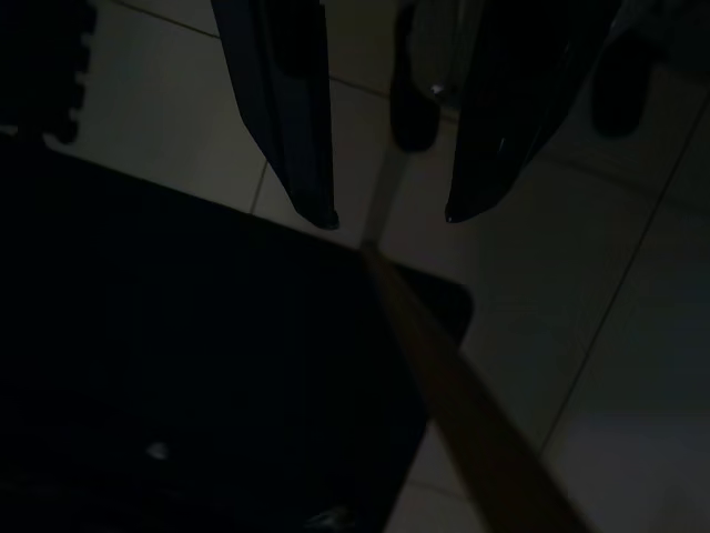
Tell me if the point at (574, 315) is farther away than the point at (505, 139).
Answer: yes
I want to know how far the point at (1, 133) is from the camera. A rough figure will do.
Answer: roughly 70 centimetres
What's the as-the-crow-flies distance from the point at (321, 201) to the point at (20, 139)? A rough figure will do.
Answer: roughly 83 centimetres
